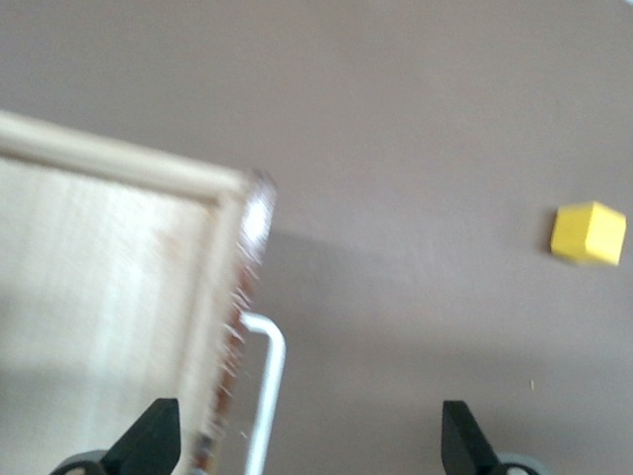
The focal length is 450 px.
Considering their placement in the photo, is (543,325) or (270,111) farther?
(543,325)

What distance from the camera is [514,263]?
0.478m

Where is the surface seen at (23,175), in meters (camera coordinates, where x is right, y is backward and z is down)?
(-0.168, -0.266, -0.035)

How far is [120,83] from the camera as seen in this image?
0.397 m

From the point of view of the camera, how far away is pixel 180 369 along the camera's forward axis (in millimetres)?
273

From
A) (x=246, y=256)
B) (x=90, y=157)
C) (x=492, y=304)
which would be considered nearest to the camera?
(x=246, y=256)

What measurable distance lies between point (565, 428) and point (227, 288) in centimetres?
45.4

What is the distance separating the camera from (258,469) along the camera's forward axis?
402mm

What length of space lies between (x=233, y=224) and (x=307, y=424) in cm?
25.5

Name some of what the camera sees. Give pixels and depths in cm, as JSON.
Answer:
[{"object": "white handle", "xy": [266, 401], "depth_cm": 40.8}]

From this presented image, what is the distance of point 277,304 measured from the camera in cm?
41.6

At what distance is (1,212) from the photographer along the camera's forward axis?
0.862 ft

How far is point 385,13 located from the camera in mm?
460

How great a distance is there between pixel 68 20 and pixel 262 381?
353mm

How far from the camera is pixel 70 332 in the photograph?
0.882 ft

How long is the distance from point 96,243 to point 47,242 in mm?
26

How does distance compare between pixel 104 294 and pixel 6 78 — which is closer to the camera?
pixel 104 294

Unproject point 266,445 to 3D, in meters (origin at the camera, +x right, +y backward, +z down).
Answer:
(-0.046, -0.405, 0.192)
